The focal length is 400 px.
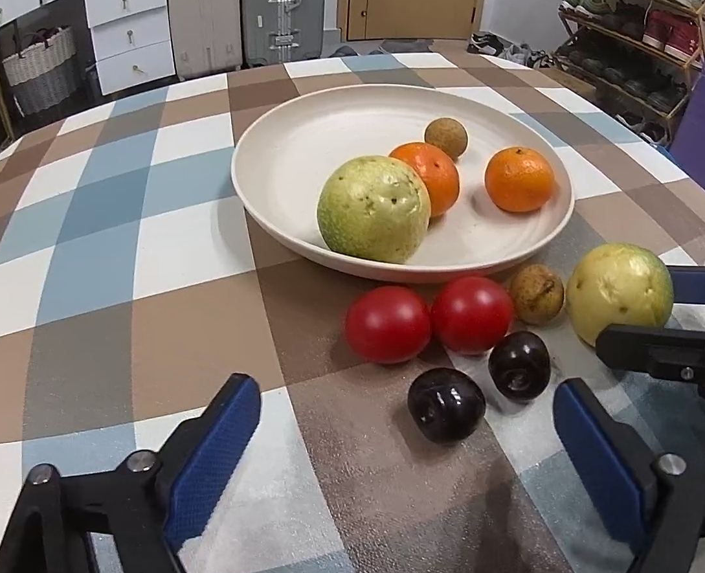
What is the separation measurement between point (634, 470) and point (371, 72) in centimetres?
41.6

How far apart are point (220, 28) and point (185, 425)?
1712 millimetres

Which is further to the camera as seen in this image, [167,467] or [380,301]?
[380,301]

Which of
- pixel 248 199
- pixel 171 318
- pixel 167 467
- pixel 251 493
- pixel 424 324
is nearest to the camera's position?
pixel 167 467

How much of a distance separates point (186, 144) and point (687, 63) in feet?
4.946

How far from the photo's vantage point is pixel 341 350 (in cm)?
16.0

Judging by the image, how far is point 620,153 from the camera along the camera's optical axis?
287 mm

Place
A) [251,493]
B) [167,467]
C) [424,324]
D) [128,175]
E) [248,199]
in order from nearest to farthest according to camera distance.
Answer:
[167,467], [251,493], [424,324], [248,199], [128,175]

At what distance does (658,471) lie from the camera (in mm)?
56

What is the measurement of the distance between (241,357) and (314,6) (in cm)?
167.2

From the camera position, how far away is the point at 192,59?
1.369m

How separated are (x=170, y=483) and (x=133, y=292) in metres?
0.139

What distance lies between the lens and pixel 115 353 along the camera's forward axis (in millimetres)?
155

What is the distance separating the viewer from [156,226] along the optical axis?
0.211 metres

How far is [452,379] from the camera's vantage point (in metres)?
0.126

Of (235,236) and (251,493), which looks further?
(235,236)

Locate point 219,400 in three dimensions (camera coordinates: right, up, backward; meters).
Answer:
(-0.035, -0.029, -0.097)

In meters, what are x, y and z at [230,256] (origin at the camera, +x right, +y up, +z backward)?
(-0.062, 0.015, -0.195)

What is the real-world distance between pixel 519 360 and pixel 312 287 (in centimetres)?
9.7

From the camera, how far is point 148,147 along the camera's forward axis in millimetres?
274

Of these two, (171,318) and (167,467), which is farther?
(171,318)

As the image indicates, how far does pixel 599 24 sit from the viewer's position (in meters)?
1.106

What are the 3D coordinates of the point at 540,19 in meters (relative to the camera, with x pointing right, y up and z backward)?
(0.986, 1.470, -1.642)
